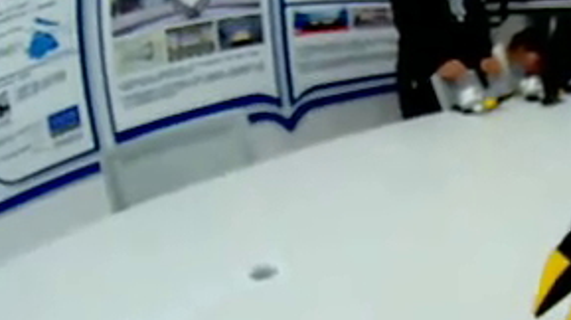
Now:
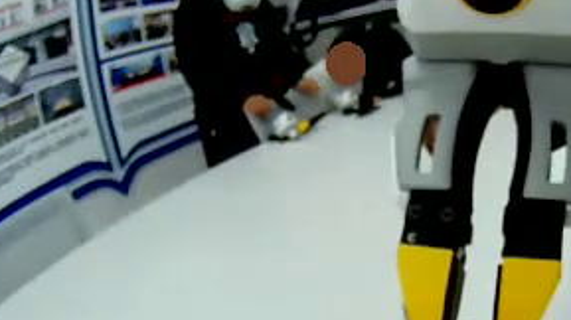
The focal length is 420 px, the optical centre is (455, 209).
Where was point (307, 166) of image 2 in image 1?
[491, 143]
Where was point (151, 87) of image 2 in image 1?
[333, 37]
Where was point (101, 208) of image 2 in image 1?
[270, 137]
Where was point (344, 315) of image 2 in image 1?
[532, 281]
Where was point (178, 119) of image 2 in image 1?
[359, 72]
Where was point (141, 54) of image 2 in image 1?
[327, 5]
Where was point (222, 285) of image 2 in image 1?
[407, 229]
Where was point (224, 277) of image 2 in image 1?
[409, 223]
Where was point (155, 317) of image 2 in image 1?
[331, 243]
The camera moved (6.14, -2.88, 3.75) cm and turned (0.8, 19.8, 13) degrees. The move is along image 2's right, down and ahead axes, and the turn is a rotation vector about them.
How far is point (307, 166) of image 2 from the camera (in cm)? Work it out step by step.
Match in image 1: (491, 143)
Lens distortion: too large to triangulate
Depth: about 98.5 cm
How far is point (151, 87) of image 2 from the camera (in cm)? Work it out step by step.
Match in image 1: (333, 37)
Lens distortion: too large to triangulate
Depth: about 182.6 cm
